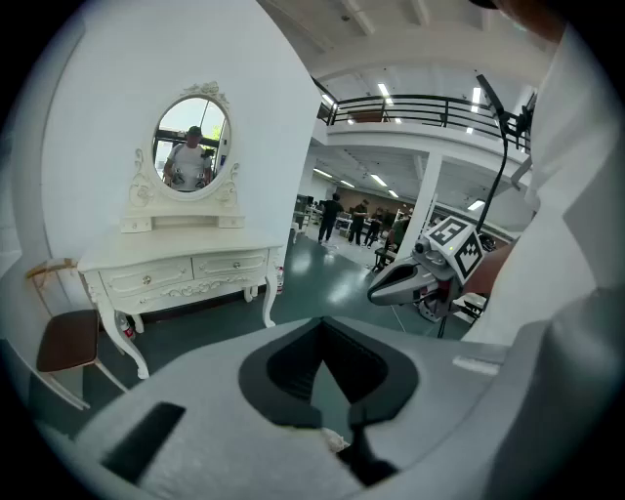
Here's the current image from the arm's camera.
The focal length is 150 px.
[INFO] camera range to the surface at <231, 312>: 122.6 cm.
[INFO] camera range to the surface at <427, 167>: 193.7 cm.
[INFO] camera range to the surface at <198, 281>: 61.9 cm.
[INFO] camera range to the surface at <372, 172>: 439.6 cm.
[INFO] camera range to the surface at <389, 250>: 273.8 cm.
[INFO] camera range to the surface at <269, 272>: 96.2 cm.
